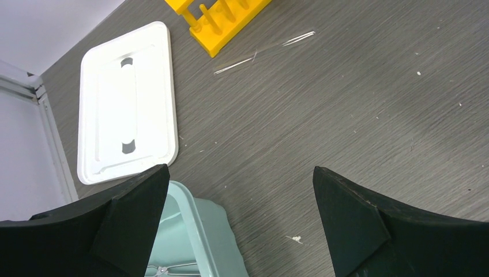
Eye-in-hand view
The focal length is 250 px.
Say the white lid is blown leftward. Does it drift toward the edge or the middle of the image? The edge
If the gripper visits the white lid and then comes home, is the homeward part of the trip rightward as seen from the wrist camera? Yes
